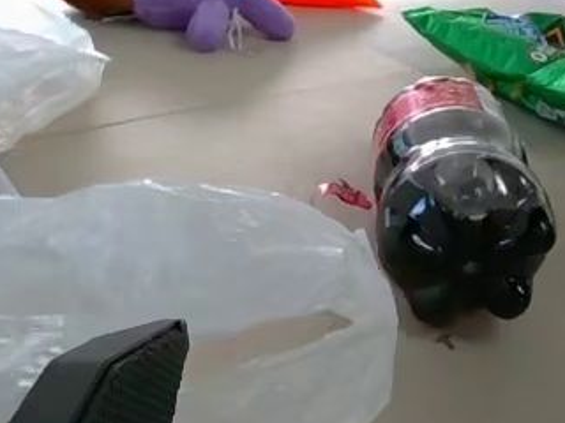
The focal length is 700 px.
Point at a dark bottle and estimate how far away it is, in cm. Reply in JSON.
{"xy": [465, 217], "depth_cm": 22.3}
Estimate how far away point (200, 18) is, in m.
0.470
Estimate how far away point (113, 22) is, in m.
0.509
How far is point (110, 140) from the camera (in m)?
0.329
